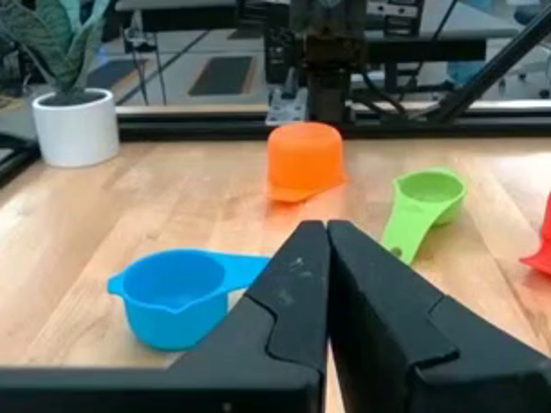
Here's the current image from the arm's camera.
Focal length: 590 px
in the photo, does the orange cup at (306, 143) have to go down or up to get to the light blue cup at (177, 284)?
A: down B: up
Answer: A
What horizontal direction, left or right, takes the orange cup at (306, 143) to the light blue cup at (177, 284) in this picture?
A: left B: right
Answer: A
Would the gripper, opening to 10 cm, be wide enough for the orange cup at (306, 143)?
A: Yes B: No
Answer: A
